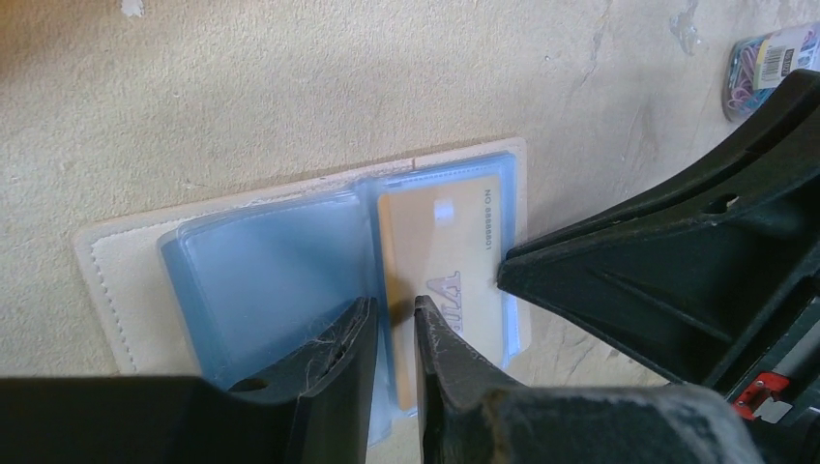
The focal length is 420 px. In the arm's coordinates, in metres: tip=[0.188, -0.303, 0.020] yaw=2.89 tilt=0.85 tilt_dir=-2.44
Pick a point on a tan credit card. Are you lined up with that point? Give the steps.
Tan credit card: pixel (439, 219)
Going straight down, the gripper lands at: (386, 301)
Gap right in the image: about 0.024 m
Gap up in the image: about 0.029 m
Image right, in the arm's axes = (cos(yaw), sin(yaw)) = (cos(2.89), sin(2.89)) = (-0.969, 0.249)
Image up, in the arm's axes = (-sin(yaw), cos(yaw)) = (-0.249, -0.969)
Move = gap right * image right + gap up * image up = 0.024 * (-0.969, 0.249) + 0.029 * (-0.249, -0.969) = (-0.030, -0.022) m
New position = tip + move = (0.188, -0.303) + (-0.030, -0.022) = (0.158, -0.325) m
Length of the move = sqrt((-0.030)^2 + (-0.022)^2) = 0.037 m
Lined up (within 0.02 m)? 0.037 >= 0.02, so no
